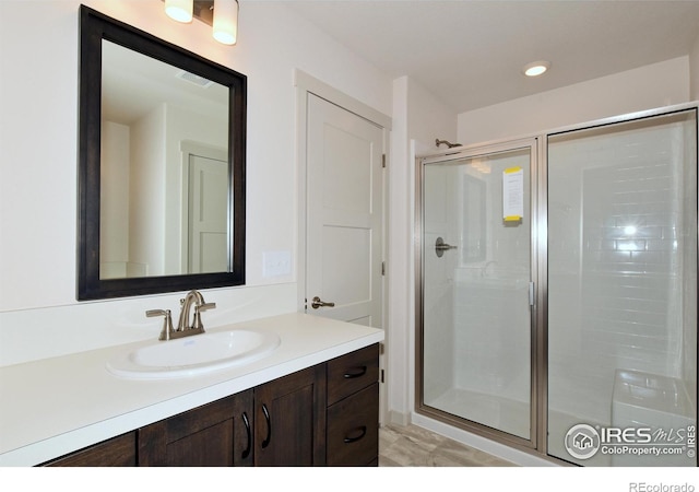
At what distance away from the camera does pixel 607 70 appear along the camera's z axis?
89.1 inches

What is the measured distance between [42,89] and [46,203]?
0.33 meters

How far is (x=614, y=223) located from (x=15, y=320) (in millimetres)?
3007

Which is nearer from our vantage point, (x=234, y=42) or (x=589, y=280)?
(x=234, y=42)

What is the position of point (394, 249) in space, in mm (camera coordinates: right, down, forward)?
(317, 27, 2393)

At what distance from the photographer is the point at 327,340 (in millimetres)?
1230

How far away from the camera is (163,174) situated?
129 centimetres

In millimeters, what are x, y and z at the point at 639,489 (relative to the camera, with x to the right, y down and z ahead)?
(699, 586, 824)

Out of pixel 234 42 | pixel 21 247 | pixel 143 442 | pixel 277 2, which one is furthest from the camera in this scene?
pixel 277 2

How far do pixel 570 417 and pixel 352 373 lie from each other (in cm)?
184

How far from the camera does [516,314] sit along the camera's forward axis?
244 centimetres

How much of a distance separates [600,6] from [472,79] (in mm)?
843

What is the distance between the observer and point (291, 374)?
1.04 m

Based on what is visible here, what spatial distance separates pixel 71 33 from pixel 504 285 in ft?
8.53

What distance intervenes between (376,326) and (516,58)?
6.25 ft

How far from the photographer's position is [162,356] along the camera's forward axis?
3.69 feet

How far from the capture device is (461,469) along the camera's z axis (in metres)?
0.76

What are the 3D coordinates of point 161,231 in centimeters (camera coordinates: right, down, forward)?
(-70, -5, 127)

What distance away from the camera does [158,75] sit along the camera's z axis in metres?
1.27

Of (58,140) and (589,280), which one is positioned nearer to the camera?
(58,140)

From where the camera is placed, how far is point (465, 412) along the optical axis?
2.30 metres

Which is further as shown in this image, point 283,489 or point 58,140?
point 58,140

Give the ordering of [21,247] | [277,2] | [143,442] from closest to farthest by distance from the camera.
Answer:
[143,442] < [21,247] < [277,2]
